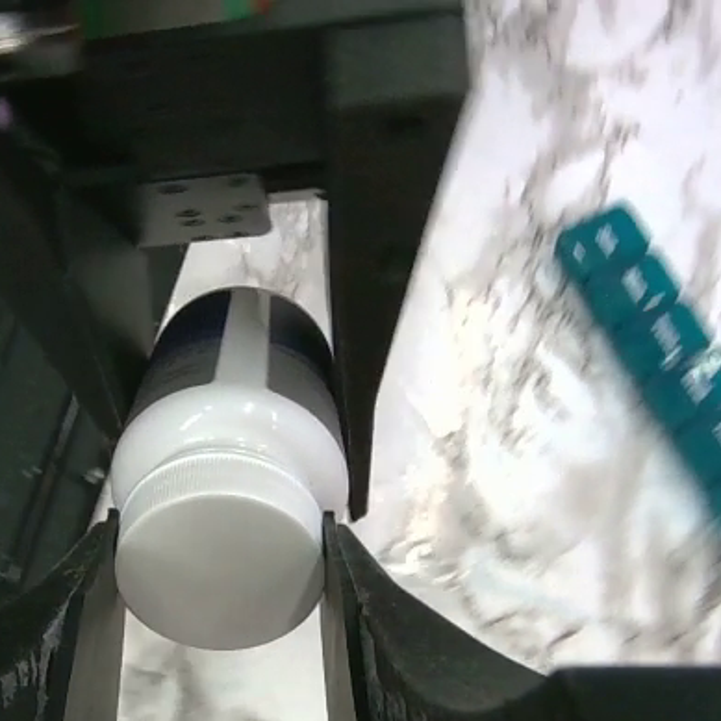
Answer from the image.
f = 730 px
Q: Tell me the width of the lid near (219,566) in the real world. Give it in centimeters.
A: 3.6 cm
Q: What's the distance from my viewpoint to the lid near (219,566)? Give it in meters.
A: 0.131 m
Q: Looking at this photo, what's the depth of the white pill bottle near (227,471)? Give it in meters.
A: 0.127 m
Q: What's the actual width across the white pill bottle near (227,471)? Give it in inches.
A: 1.9 in
